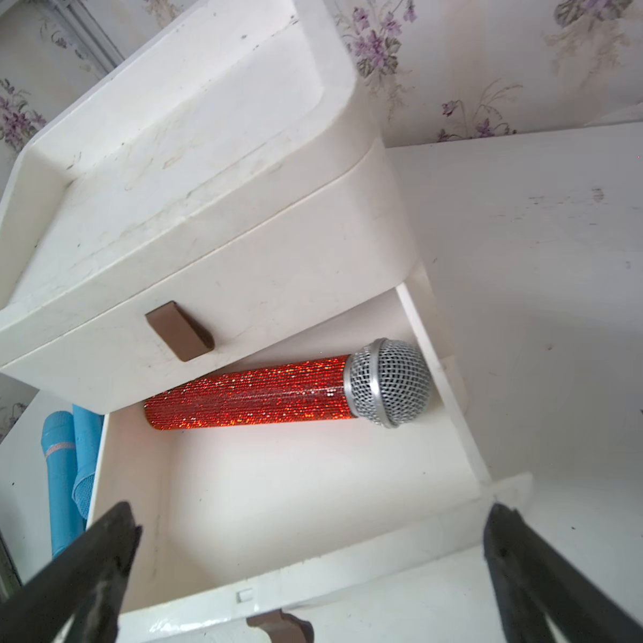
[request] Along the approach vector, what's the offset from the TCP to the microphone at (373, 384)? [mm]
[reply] 108 millimeters
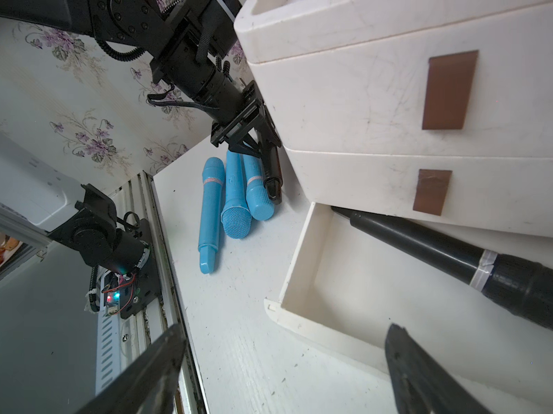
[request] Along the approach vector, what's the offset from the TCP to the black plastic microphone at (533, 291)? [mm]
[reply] 72 millimeters
